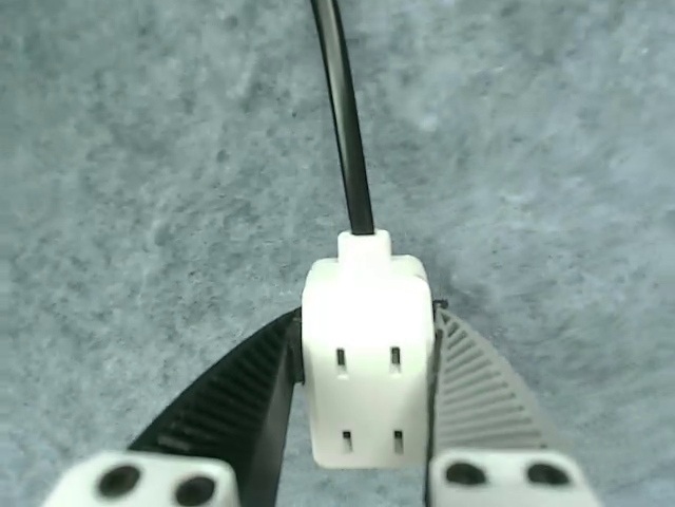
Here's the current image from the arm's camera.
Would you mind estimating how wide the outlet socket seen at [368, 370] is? roughly 30mm
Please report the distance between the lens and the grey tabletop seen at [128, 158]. roughly 122mm
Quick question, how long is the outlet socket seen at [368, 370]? roughly 56mm
